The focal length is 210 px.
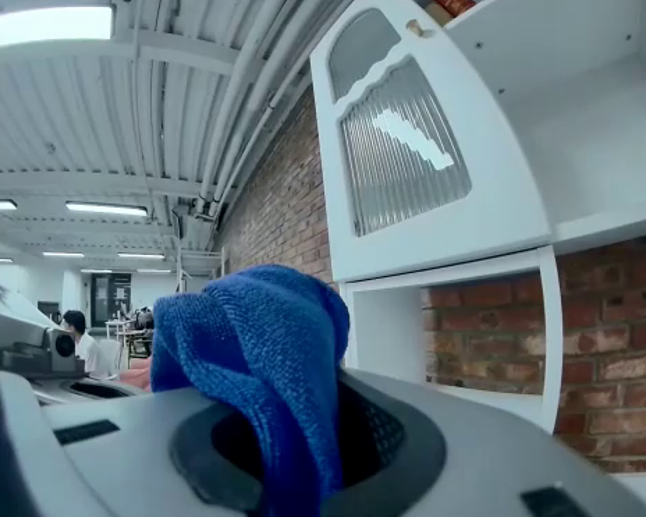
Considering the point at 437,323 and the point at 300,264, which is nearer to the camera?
the point at 437,323

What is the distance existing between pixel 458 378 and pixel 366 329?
13.29 inches

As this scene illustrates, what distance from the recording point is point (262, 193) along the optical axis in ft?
5.46

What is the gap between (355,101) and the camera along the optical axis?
1.074 feet

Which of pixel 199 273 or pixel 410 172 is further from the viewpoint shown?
pixel 199 273

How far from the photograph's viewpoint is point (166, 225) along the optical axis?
9.836 feet

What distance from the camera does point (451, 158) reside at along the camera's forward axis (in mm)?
204

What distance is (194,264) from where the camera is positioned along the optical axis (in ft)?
8.77

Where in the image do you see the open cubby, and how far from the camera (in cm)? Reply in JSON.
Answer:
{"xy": [476, 326], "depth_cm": 42.0}

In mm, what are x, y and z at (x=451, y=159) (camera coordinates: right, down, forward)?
(144, -111, 204)

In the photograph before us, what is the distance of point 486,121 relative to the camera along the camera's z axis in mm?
164

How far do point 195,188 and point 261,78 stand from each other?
2.06 meters

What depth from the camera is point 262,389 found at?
0.196 ft

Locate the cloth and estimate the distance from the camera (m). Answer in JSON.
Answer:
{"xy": [268, 381], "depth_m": 0.062}

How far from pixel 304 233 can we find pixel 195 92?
5.200ft

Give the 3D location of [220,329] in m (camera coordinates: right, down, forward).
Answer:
(-0.037, 0.025, 0.069)

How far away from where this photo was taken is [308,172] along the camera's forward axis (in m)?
1.08

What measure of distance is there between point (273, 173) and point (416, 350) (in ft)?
4.85

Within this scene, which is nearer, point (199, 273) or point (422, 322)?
point (422, 322)
